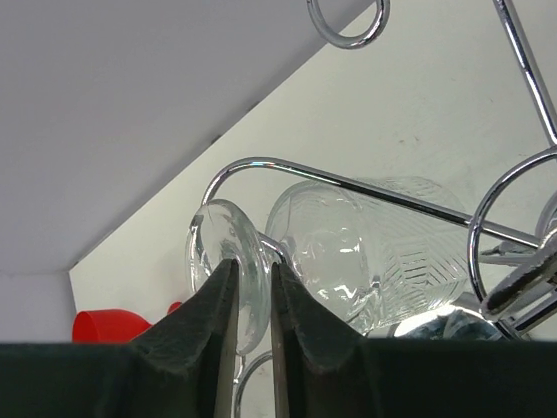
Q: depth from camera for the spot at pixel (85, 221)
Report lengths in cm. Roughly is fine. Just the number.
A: 80
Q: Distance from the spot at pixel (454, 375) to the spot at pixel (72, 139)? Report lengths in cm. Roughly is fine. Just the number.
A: 62
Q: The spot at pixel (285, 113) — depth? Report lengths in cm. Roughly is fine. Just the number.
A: 59
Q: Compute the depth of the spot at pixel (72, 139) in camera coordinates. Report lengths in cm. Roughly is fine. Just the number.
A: 57
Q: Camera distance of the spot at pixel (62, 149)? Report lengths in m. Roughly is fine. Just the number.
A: 0.59
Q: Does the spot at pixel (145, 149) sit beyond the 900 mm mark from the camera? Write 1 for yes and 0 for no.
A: 0
